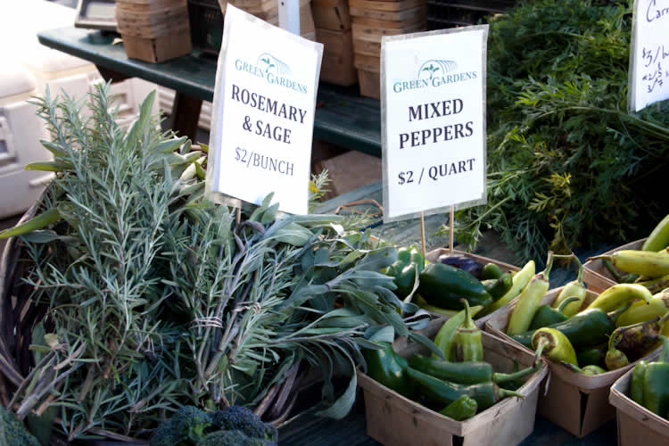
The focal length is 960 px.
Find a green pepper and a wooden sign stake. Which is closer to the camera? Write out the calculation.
Green pepper: at (465, 370), depth: about 84.9 cm
Wooden sign stake: at (451, 228), depth: about 101.4 cm
Compare the depths: 84.9 < 101.4
Answer: green pepper
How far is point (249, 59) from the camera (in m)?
0.879
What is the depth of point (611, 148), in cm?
109.4
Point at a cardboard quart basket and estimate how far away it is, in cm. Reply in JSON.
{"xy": [567, 384], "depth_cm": 86.1}
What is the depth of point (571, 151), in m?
1.139
